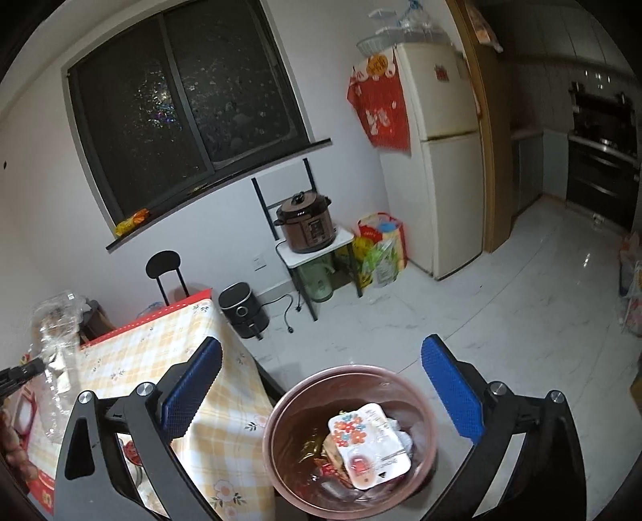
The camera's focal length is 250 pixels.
1. Give the position of the pressure cooker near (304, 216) in the camera frame (x right, y down, z forward), in centimeters.
[-7.3, -24.1, 118.2]
